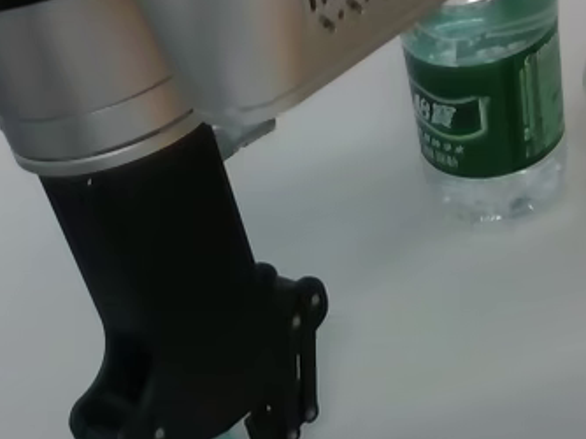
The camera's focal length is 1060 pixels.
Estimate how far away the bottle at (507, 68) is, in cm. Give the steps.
True size ≈ 5.6 cm
Opposite edges: (409, 74), (560, 66)
Size in pixels = √((560 - 409)² + (74 - 66)²) = 151 px
Distance = focal length × true size / size in pixels = 1060 × 5.6 / 151 = 39.3 cm
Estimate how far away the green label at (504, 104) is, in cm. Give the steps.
True size ≈ 5.5 cm
Opposite edges: (418, 121), (561, 94)
Size in pixels = √((561 - 418)² + (121 - 94)²) = 146 px
Distance = focal length × true size / size in pixels = 1060 × 5.5 / 146 = 39.9 cm
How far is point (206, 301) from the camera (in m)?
0.29
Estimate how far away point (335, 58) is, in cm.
23.7
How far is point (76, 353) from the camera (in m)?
0.46
